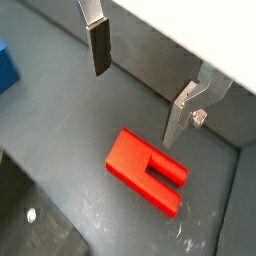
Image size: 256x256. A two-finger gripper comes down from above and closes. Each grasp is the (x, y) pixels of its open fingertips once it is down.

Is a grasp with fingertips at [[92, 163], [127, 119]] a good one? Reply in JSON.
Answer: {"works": false, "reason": "slips"}

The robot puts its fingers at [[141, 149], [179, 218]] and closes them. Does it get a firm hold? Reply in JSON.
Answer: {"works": false, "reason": "finger_hits_object"}

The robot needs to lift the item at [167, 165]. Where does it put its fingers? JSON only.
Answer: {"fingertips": [[132, 202], [155, 145]]}

